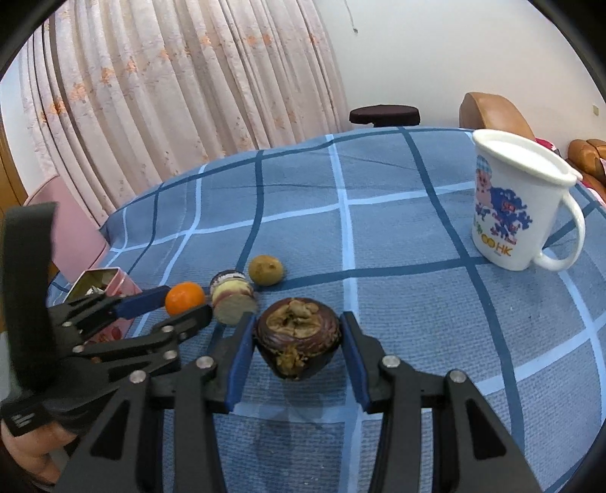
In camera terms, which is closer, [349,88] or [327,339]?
[327,339]

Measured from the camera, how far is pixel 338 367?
0.422ft

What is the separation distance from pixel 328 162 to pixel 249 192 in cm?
11.5

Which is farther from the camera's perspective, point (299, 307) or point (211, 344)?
point (211, 344)

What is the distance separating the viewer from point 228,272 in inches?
6.93

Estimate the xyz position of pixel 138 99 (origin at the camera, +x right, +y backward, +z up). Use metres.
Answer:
(-0.775, -0.732, 0.788)

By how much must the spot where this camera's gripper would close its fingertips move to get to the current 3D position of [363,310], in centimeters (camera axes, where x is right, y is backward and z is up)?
(4.5, -2.3, 0.2)

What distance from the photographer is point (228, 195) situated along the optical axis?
0.313 m

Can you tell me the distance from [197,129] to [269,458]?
4.573ft

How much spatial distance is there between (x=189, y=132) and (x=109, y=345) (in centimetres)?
127.2

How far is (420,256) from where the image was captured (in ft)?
0.571

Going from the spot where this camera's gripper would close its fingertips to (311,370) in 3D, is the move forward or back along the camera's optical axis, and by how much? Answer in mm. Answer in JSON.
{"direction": "back", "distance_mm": 29}

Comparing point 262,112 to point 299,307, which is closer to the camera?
point 299,307

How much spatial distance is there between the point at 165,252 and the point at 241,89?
1.344 m

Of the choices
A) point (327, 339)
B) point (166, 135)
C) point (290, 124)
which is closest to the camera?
point (327, 339)

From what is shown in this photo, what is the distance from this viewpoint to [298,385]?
127 millimetres

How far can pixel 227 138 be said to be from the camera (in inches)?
48.70

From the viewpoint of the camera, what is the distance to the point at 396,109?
4.989 ft

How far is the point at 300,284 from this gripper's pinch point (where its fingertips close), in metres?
0.060

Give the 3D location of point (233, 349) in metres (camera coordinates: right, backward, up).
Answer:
(-0.025, -0.086, -0.036)

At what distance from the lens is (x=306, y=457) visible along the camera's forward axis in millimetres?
92

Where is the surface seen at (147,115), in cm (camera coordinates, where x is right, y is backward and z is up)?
(-73.6, -80.9, 71.7)

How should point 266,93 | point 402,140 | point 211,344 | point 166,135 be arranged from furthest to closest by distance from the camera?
point 266,93 > point 166,135 > point 402,140 > point 211,344

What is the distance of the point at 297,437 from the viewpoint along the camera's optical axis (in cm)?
10.3

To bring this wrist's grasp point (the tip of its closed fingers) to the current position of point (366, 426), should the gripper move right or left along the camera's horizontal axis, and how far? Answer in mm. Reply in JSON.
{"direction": "right", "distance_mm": 37}

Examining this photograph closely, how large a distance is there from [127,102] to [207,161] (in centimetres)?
59.1

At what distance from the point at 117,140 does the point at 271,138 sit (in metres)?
1.017
